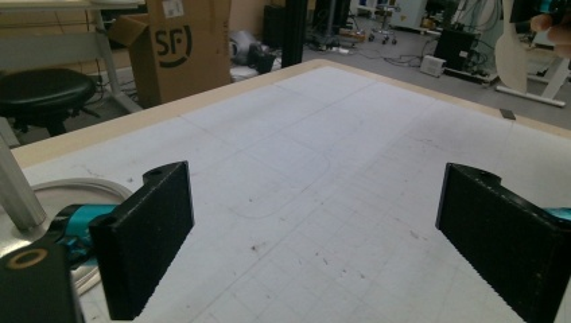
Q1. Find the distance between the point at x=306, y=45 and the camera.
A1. 3.44 metres

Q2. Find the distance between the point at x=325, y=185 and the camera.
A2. 0.32 metres

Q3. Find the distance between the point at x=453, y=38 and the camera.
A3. 2.72 metres

